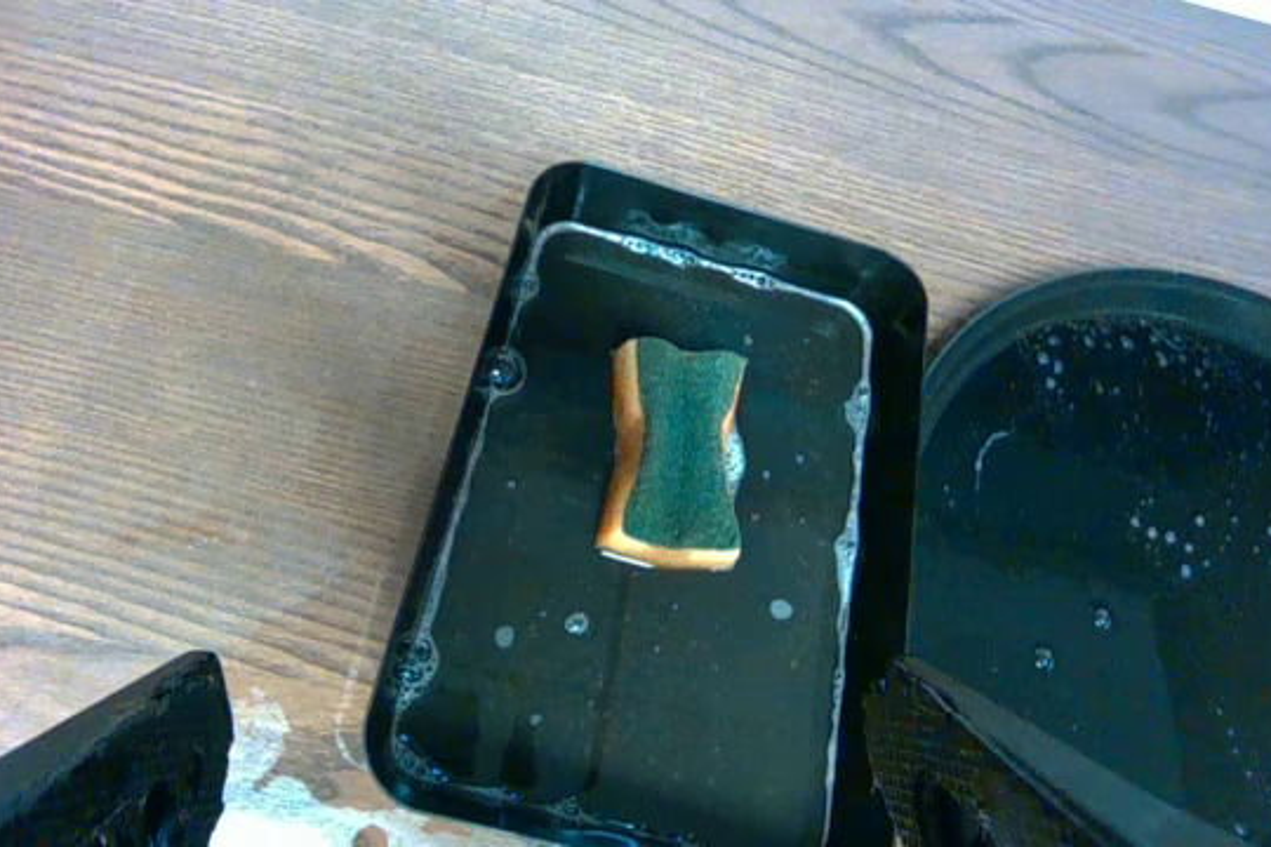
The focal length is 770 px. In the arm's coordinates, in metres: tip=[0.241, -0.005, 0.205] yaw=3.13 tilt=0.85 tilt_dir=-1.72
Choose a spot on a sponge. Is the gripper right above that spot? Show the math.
Sponge: pixel (669, 528)
Where the gripper would land: (462, 717)
Error right in the image ~ 0.075 m
Error up in the image ~ 0.070 m
Image right, in the arm's axes = (cos(yaw), sin(yaw)) = (cos(3.13), sin(3.13)) = (-1.000, 0.012)
Image up, in the arm's axes = (-sin(yaw), cos(yaw)) = (-0.012, -1.000)
Move = error right * image right + error up * image up = 0.075 * (-1.000, 0.012) + 0.070 * (-0.012, -1.000) = (-0.076, -0.069) m
Target = tip + move = (0.241, -0.005) + (-0.076, -0.069) = (0.165, -0.074) m
Length of the move = sqrt((-0.076)**2 + (-0.069)**2) = 0.103 m
Lined up (within 0.02 m)? 0.103 >= 0.02, so no
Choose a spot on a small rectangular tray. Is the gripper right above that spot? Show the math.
Small rectangular tray: pixel (617, 702)
Where the gripper would land: (462, 717)
Error right in the image ~ 0.060 m
Error up in the image ~ 0.007 m
Image right, in the arm's axes = (cos(yaw), sin(yaw)) = (cos(3.13), sin(3.13)) = (-1.000, 0.012)
Image up, in the arm's axes = (-sin(yaw), cos(yaw)) = (-0.012, -1.000)
Move = error right * image right + error up * image up = 0.060 * (-1.000, 0.012) + 0.007 * (-0.012, -1.000) = (-0.060, -0.006) m
Target = tip + move = (0.241, -0.005) + (-0.060, -0.006) = (0.181, -0.011) m
Length of the move = sqrt((-0.060)**2 + (-0.006)**2) = 0.060 m
Lined up (within 0.02 m)? 0.060 >= 0.02, so no
